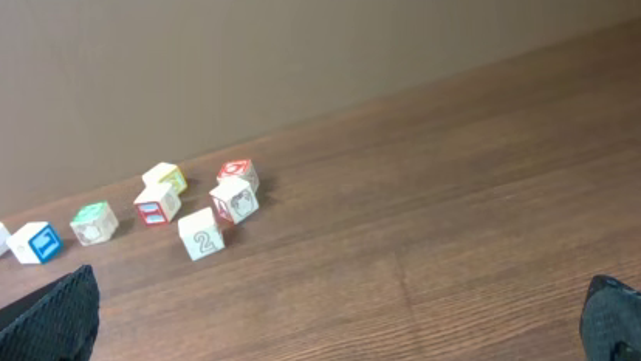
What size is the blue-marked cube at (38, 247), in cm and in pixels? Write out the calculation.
Real span ≈ 4.2 cm
Edge pixels: (23, 226), (47, 260)
Span in pixels = √((47 - 23)² + (260 - 226)²) = 42 px
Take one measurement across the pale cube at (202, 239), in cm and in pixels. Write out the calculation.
Real span ≈ 3.7 cm
Edge pixels: (192, 215), (208, 253)
Span in pixels = √((208 - 192)² + (253 - 215)²) = 41 px
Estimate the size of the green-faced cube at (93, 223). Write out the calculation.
Real span ≈ 3.9 cm
Edge pixels: (85, 206), (102, 240)
Span in pixels = √((102 - 85)² + (240 - 206)²) = 38 px
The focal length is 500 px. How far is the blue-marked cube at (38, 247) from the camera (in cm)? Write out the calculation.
Depth = focal length · real span / span in pixels = 500 · 4.2 / 42 = 50.0 cm
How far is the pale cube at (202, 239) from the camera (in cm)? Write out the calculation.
Depth = focal length · real span / span in pixels = 500 · 3.7 / 41 = 45.1 cm
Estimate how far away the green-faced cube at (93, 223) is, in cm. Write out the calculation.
Depth = focal length · real span / span in pixels = 500 · 3.9 / 38 = 51.3 cm
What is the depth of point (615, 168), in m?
0.41
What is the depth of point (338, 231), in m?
0.43
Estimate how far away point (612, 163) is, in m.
0.41
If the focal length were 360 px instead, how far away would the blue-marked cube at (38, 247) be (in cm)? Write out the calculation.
Depth = focal length · real span / span in pixels = 360 · 4.2 / 42 = 36.0 cm
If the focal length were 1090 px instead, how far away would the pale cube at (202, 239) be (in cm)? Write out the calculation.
Depth = focal length · real span / span in pixels = 1090 · 3.7 / 41 = 98.4 cm
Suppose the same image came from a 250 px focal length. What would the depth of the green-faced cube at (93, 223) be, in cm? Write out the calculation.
Depth = focal length · real span / span in pixels = 250 · 3.9 / 38 = 25.7 cm
